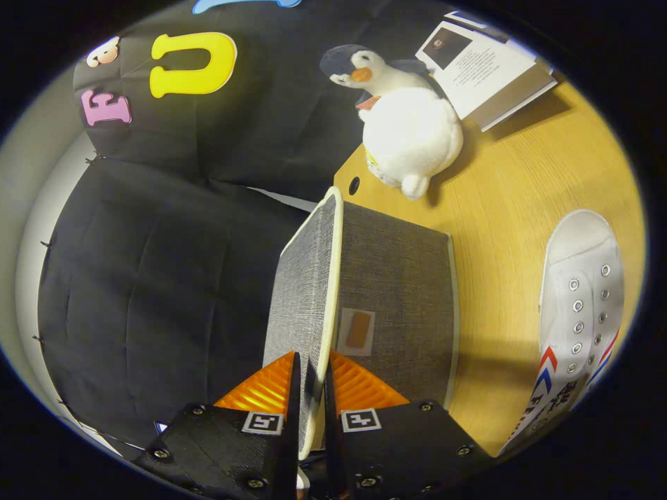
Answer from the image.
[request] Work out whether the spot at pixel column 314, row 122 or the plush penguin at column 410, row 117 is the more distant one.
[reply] spot at pixel column 314, row 122
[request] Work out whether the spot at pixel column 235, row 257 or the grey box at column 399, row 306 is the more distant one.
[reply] spot at pixel column 235, row 257
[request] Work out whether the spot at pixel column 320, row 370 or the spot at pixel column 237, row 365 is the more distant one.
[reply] spot at pixel column 237, row 365
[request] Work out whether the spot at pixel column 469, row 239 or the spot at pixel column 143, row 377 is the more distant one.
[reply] spot at pixel column 143, row 377
